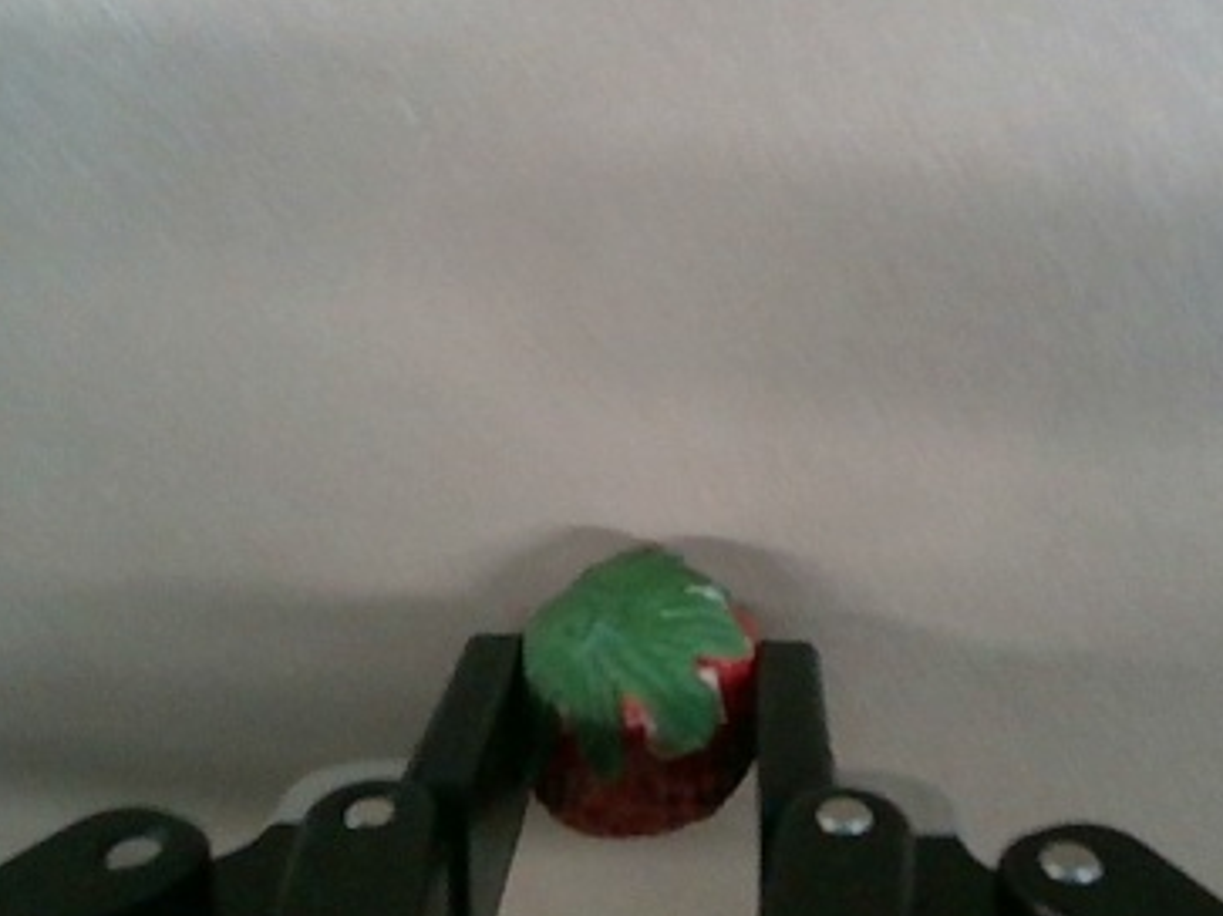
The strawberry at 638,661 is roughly 0.025 m across.
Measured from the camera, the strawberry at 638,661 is 0.145 m away.
